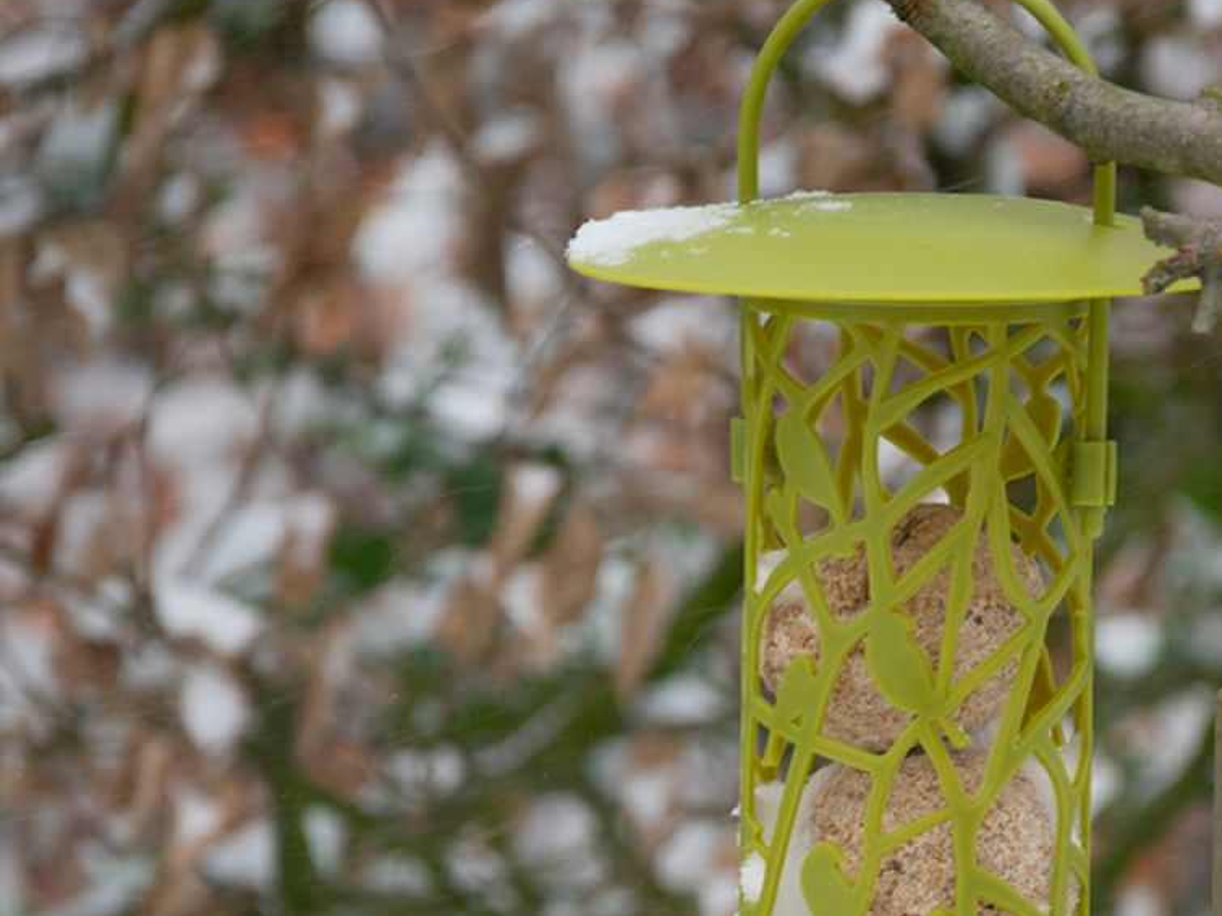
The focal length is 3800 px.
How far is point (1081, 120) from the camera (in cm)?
88.3
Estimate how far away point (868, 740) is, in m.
0.897
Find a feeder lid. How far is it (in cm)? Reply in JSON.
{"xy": [876, 251], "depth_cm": 83.2}
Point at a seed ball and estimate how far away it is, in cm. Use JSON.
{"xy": [926, 628], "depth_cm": 88.9}
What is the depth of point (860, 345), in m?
0.880
